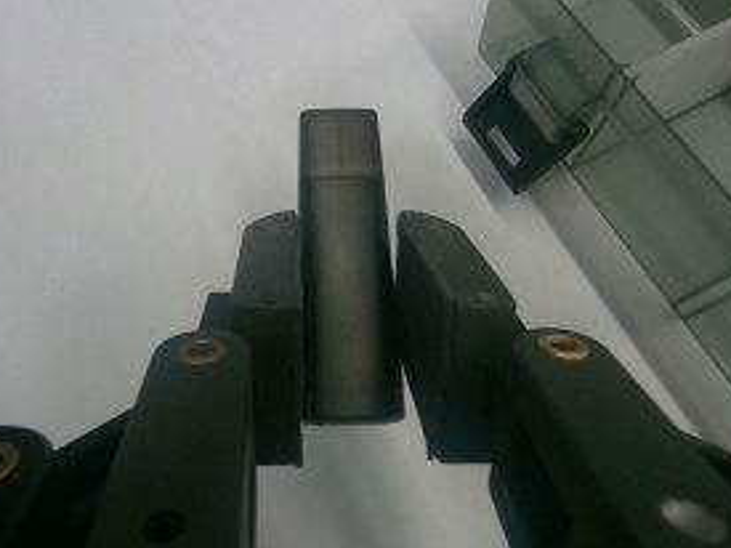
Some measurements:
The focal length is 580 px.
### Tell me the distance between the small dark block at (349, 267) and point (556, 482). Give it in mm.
50 millimetres

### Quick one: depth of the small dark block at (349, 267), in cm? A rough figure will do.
10 centimetres

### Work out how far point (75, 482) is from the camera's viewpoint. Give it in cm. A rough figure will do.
6 centimetres

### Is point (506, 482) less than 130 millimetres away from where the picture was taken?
yes

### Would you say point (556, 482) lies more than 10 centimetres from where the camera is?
no

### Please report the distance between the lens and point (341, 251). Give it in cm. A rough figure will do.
10 centimetres

